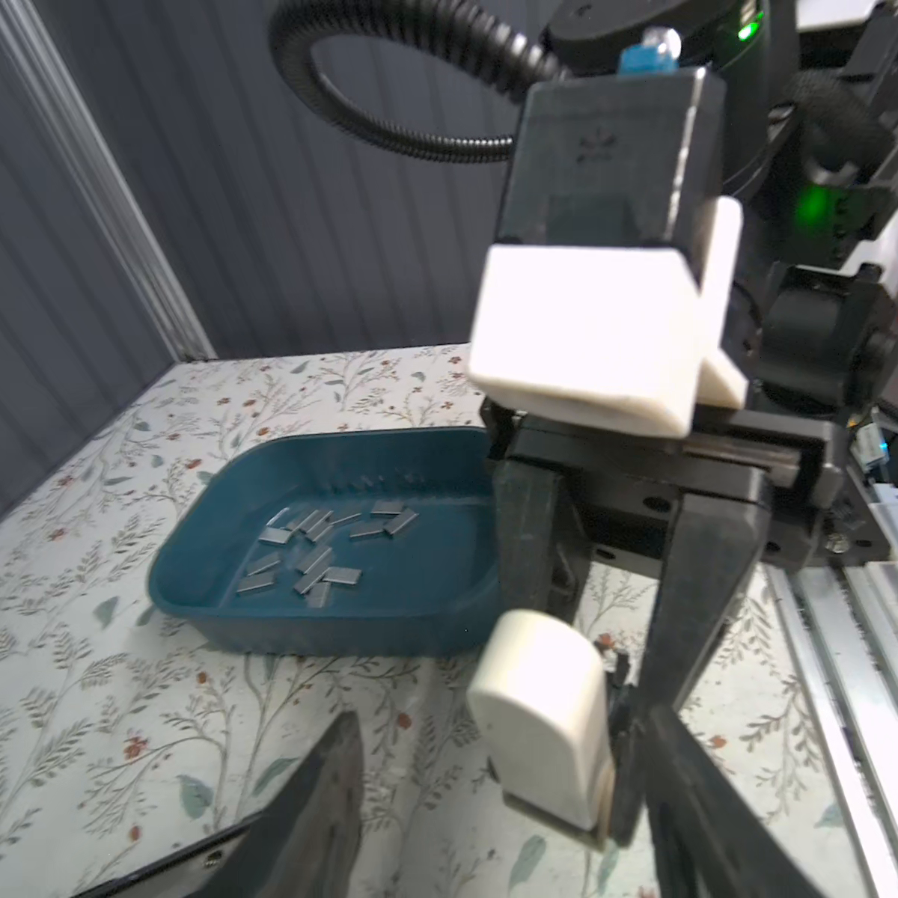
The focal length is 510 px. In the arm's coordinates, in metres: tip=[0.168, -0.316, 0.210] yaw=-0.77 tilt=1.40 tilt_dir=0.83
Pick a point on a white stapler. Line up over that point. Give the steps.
White stapler: pixel (536, 730)
Spot straight below the gripper: (498, 740)
Gap right in the image ≈ 0.008 m
Gap up in the image ≈ -0.001 m
Image right, in the arm's axes = (cos(yaw), sin(yaw)) = (cos(-0.77), sin(-0.77)) = (0.718, -0.696)
Image up, in the arm's axes = (-sin(yaw), cos(yaw)) = (0.696, 0.718)
Move = gap right · image right + gap up · image up = 0.008 · (0.718, -0.696) + (-0.001) · (0.696, 0.718) = (0.005, -0.006) m
New position = tip + move = (0.168, -0.316) + (0.005, -0.006) = (0.173, -0.322) m
Length of the move = √(0.005² + (-0.006)²) = 0.008 m
Already lined up (within 0.02 m)? 0.008 < 0.02, so yes
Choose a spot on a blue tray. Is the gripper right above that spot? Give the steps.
Blue tray: pixel (326, 622)
Spot straight below the gripper: (498, 740)
Gap right in the image ≈ -0.124 m
Gap up in the image ≈ 0.136 m
Image right, in the arm's axes = (cos(yaw), sin(yaw)) = (cos(-0.77), sin(-0.77)) = (0.718, -0.696)
Image up, in the arm's axes = (-sin(yaw), cos(yaw)) = (0.696, 0.718)
Move = gap right · image right + gap up · image up = -0.124 · (0.718, -0.696) + 0.136 · (0.696, 0.718) = (0.006, 0.184) m
New position = tip + move = (0.168, -0.316) + (0.006, 0.184) = (0.174, -0.132) m
Length of the move = √(0.006² + 0.184²) = 0.184 m
Lined up (within 0.02 m)? 0.184 ≥ 0.02, so no
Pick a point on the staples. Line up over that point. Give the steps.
Staples: pixel (319, 560)
Spot straight below the gripper: (498, 740)
Gap right in the image ≈ -0.175 m
Gap up in the image ≈ 0.229 m
Image right, in the arm's axes = (cos(yaw), sin(yaw)) = (cos(-0.77), sin(-0.77)) = (0.718, -0.696)
Image up, in the arm's axes = (-sin(yaw), cos(yaw)) = (0.696, 0.718)
Move = gap right · image right + gap up · image up = -0.175 · (0.718, -0.696) + 0.229 · (0.696, 0.718) = (0.034, 0.286) m
New position = tip + move = (0.168, -0.316) + (0.034, 0.286) = (0.202, -0.030) m
Length of the move = √(0.034² + 0.286²) = 0.288 m
Already lined up (within 0.02 m)? 0.288 ≥ 0.02, so no
